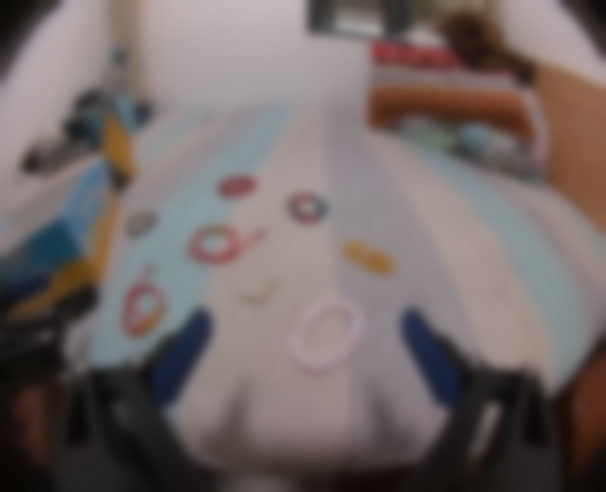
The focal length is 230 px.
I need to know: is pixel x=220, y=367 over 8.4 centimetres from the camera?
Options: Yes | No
Yes
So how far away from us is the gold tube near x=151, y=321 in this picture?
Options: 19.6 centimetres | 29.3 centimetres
19.6 centimetres
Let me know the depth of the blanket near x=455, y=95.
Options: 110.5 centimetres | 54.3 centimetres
54.3 centimetres
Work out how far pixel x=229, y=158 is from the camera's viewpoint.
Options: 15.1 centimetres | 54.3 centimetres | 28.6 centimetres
54.3 centimetres
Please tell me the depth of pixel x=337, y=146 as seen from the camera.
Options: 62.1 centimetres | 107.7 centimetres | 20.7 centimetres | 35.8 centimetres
62.1 centimetres
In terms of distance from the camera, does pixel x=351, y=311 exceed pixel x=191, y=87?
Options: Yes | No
No
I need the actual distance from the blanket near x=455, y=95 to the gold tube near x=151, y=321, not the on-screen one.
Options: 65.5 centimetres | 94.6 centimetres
94.6 centimetres
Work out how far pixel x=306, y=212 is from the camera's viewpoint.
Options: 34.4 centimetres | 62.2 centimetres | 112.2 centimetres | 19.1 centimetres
34.4 centimetres
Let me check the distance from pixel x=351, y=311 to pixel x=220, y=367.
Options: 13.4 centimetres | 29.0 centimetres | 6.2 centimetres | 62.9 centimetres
13.4 centimetres
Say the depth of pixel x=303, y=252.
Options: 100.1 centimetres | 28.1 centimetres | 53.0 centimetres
28.1 centimetres
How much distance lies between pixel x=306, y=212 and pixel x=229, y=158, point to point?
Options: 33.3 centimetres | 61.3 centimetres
33.3 centimetres
